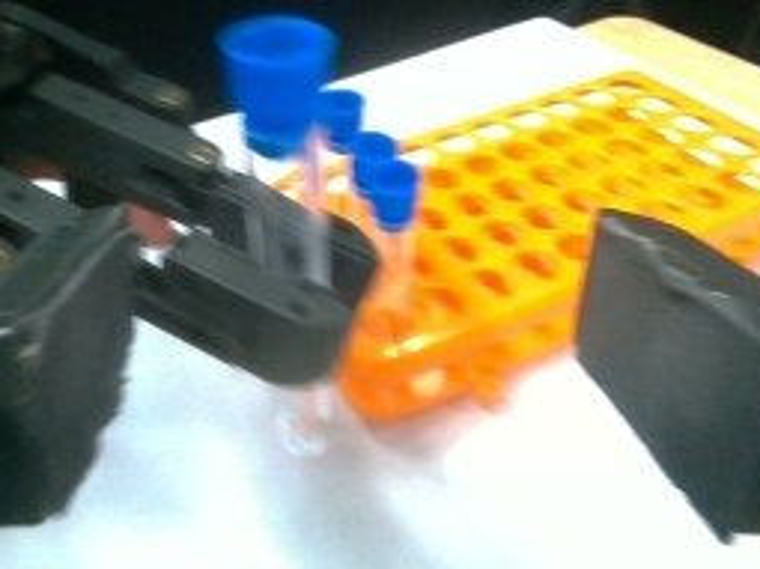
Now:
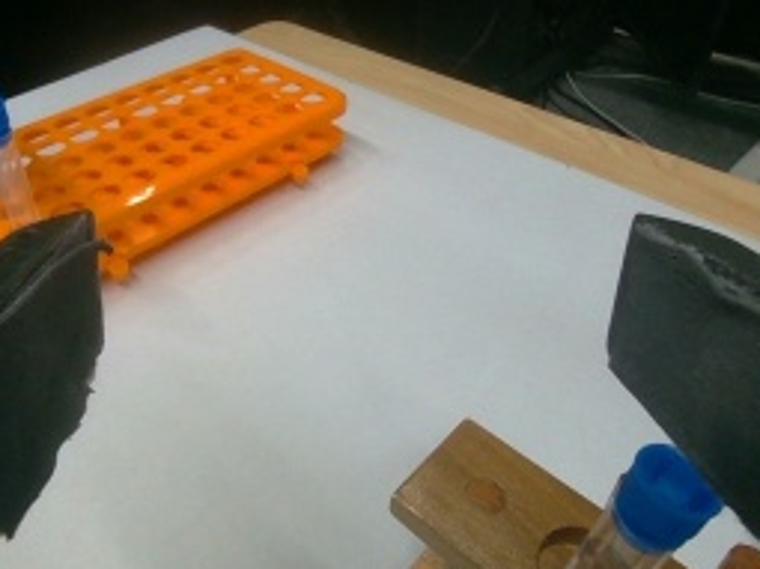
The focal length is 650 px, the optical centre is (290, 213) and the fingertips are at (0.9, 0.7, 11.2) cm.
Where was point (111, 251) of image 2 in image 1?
[483, 367]
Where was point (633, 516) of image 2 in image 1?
out of view
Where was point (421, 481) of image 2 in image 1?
out of view
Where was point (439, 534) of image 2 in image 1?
out of view
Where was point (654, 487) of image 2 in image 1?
out of view
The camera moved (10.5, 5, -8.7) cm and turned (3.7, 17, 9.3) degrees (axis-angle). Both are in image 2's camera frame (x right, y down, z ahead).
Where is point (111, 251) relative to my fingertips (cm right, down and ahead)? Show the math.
Same point in image 1: (483, 367)
Lens distortion: small
With the camera's turn undone = (483, 367) rotated by (-3.7, -17, -9.3) degrees = (312, 387)
Parallax in x = 312 − 111 = 201 px
Pixels from centre = 312 − 290 = 22 px
Depth = (focal length × move right − pixels from centre × move ahead) ÷ parallax = (650 × 10.5 − 22 × (-8.7)) ÷ 201 = (6825 − (-191.4)) ÷ 201 = 7016.4 ÷ 201 = 34.9 cm
Right of the camera = (x − centre x) × depth ÷ focal length = (111 − 290) × 34.9 ÷ 650 = -9.6 cm
Down from the camera = (y − centre y) × depth ÷ focal length = (251 − 213) × 34.9 ÷ 650 = 2.0 cm
Offset = (right, down, depth) − fingertips = (-9.6, 2.0, 34.9) − (0.9, 0.7, 11.2) = (-10.5, 1.3, 23.7) cm
Between the fingers? no
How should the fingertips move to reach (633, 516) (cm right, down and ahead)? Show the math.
Same point in image 1: out of view, so can't triangulate
Depth ≈ 13.1 cm
Right of the camera = (x − centre x) × depth ÷ focal length = (633 − 290) × 13.1 ÷ 650 = 6.9 cm
Down from the camera = (y − centre y) × depth ÷ focal length = (516 − 213) × 13.1 ÷ 650 = 6.1 cm
Offset = (right, down, depth) − fingertips = (6.9, 6.1, 13.1) − (0.9, 0.7, 11.2) = (6.0, 5.4, 1.9) cm
Between the fingers? no
